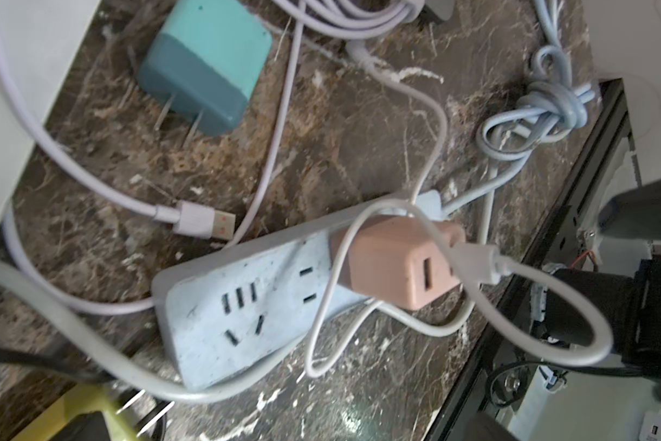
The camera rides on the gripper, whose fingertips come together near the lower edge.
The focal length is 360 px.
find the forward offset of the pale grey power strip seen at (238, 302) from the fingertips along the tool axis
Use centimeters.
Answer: 5.8
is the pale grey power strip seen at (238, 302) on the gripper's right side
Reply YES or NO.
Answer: NO
